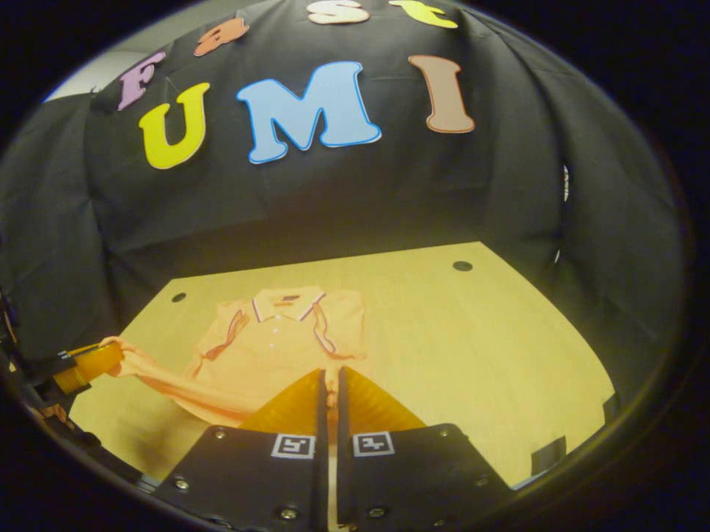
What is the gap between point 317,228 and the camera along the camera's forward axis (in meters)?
0.65

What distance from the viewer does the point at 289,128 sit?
0.49 m

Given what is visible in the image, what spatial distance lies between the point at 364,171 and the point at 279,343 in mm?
497

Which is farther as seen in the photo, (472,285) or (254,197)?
(254,197)

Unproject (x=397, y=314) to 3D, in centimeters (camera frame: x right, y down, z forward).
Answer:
(8.6, 10.8, 45.5)

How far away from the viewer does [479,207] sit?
25.02 inches

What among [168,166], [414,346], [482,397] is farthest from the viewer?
[168,166]

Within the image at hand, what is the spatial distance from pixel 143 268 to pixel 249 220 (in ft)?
1.83

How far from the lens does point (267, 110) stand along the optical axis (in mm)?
460

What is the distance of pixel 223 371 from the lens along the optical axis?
330mm

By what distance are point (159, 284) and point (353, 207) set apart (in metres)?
0.82

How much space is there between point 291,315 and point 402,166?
0.49m

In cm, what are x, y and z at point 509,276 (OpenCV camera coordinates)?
(39.9, 2.7, 51.5)

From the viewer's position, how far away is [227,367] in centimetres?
33.9

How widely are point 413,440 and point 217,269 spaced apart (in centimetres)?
79.2

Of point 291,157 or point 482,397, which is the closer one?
point 482,397

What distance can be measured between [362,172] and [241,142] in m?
0.34

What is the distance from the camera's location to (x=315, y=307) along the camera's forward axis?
48.1cm

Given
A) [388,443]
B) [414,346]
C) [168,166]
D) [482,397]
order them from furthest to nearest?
[168,166] → [414,346] → [482,397] → [388,443]

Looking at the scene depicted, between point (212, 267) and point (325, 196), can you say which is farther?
point (212, 267)

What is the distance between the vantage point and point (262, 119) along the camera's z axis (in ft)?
1.55

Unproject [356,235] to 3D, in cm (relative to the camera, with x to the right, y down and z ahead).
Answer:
(0.6, -9.9, 66.6)

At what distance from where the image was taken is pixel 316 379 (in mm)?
124
